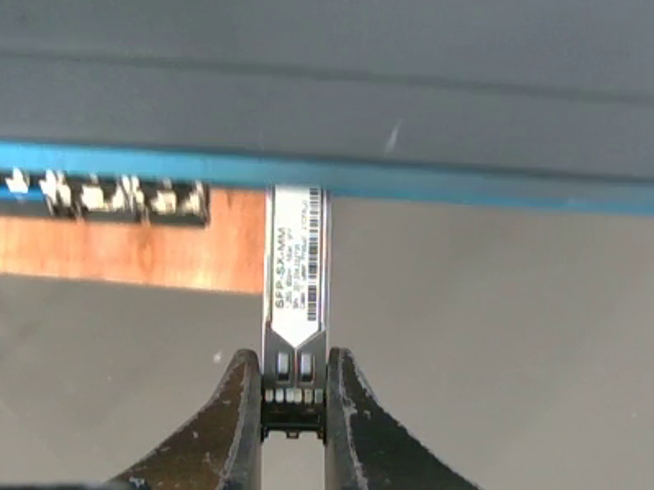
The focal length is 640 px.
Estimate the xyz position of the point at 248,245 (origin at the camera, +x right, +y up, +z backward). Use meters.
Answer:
(-0.050, 0.000, -0.410)

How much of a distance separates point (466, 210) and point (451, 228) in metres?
0.016

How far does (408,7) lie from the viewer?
123mm

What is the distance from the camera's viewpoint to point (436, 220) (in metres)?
0.439

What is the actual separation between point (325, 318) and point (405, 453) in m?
0.044

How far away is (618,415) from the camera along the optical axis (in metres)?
0.450

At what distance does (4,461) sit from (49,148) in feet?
1.144

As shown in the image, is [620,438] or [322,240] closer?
[322,240]

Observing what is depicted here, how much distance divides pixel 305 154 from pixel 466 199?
32 millimetres

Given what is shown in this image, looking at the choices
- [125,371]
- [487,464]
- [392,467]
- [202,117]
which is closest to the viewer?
[392,467]

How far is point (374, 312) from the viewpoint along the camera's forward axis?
1.405 feet

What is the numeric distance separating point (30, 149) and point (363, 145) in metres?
0.060

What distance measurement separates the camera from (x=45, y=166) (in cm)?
11.5

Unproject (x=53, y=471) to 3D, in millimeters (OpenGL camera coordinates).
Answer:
(-172, -142, -393)

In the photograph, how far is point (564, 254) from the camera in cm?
45.1

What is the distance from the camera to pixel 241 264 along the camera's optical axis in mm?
408

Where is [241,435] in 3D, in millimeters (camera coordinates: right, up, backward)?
(-13, -28, -94)

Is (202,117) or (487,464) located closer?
(202,117)

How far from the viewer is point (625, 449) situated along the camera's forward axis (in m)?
0.449

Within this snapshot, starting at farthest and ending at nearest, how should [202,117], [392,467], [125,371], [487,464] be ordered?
[487,464] → [125,371] → [202,117] → [392,467]

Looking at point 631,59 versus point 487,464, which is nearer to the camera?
point 631,59

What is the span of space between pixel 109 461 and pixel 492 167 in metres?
0.357

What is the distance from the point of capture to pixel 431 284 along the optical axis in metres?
0.435
